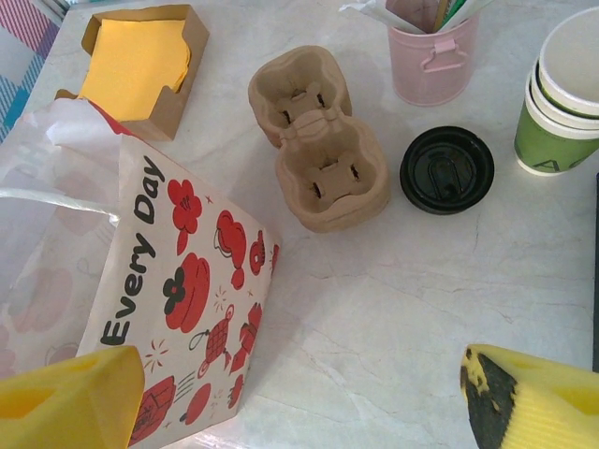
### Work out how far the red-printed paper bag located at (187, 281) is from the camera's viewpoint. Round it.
10 in.

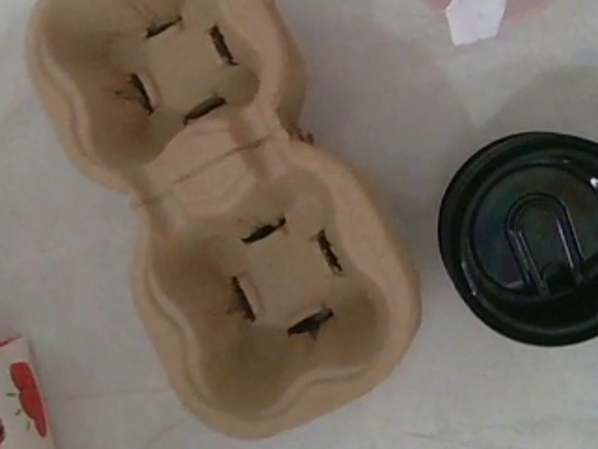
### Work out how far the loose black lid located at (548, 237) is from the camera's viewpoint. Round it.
13 in.

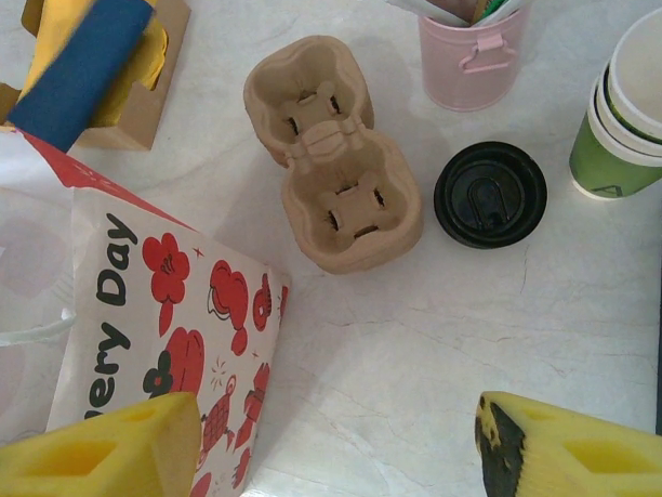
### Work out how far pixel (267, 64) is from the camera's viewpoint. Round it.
16 in.

